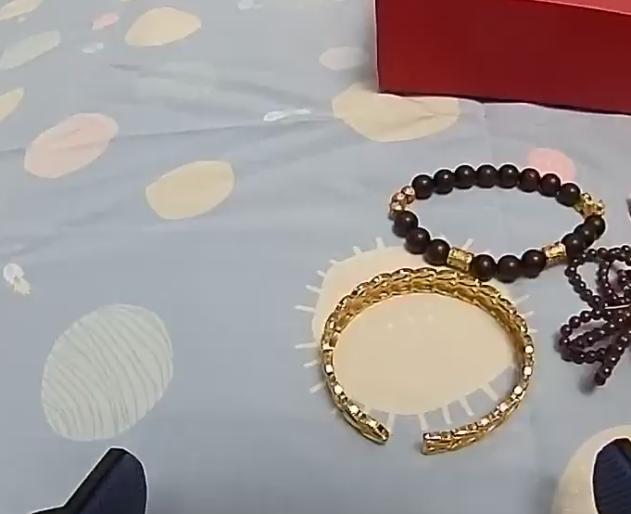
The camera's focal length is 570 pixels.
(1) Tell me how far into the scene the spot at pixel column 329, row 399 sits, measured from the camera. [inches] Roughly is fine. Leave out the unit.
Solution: 6
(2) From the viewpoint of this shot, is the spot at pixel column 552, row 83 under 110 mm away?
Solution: no
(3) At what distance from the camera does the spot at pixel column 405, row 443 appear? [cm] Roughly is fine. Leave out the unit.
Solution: 14
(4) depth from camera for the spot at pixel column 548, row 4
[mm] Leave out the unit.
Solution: 192
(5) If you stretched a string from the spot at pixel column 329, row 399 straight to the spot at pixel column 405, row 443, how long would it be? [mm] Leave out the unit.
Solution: 24
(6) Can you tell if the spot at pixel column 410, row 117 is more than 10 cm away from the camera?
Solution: yes
